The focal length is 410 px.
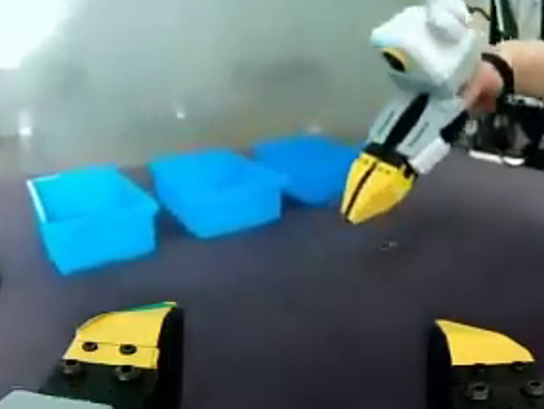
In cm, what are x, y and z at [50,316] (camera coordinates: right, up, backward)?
(-18.2, -9.7, -28.9)

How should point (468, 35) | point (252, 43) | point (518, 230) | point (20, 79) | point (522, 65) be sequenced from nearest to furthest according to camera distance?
point (468, 35) < point (522, 65) < point (518, 230) < point (20, 79) < point (252, 43)

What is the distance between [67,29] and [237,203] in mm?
435

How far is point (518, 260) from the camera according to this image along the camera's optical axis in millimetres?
364

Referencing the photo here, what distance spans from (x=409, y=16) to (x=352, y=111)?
73.7cm

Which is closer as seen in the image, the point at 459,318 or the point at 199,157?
the point at 459,318

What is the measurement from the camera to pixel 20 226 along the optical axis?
43.9cm

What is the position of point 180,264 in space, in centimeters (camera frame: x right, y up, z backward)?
(-8.9, -6.0, -38.6)

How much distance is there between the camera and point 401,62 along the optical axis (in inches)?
11.56

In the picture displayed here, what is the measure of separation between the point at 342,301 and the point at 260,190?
0.577ft

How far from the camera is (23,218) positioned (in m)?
0.46

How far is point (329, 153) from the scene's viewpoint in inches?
25.06

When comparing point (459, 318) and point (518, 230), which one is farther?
point (518, 230)

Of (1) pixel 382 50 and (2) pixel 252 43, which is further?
(2) pixel 252 43

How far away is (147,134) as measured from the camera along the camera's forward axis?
72.4cm

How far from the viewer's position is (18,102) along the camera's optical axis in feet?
1.85

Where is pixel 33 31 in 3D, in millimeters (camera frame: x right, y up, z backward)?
(-401, 263, -538)

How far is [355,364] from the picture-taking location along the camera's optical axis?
0.26 meters

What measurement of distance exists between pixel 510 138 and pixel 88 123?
0.86 m

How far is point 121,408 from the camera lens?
7.1cm

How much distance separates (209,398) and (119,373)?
0.17 m

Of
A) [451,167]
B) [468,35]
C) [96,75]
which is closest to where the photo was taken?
[468,35]
